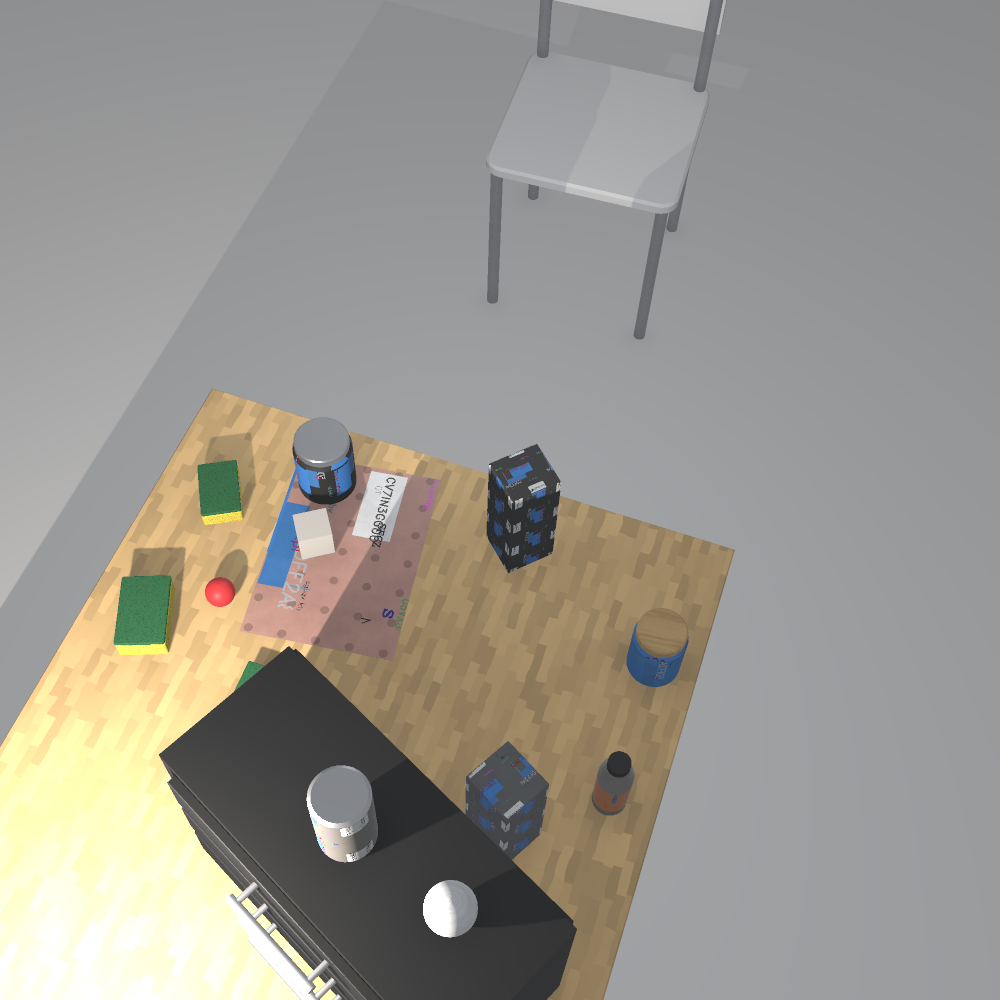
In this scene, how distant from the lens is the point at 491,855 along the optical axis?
1.393 m

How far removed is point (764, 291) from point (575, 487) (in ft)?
2.576

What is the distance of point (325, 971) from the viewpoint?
4.799ft

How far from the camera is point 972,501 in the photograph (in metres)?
2.966

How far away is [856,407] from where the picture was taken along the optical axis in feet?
10.172

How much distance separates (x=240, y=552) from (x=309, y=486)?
0.462 feet

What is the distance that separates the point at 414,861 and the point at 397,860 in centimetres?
1.8

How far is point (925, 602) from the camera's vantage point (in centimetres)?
282.2

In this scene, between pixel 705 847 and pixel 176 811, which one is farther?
pixel 705 847

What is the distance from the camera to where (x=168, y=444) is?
2988 mm

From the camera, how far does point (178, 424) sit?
118.86 inches

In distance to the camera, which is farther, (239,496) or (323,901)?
(239,496)

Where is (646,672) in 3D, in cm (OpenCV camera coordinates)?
(20.1, 23.7, 177.1)

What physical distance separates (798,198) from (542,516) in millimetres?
2004

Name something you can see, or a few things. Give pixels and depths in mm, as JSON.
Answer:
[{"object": "ball", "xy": [220, 592], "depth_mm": 1825}, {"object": "box", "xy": [522, 507], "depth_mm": 1757}]

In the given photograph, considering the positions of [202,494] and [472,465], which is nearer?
[202,494]

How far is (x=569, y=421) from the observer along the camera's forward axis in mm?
3055

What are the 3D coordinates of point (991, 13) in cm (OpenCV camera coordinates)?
(149.1, -147.6, 391.0)
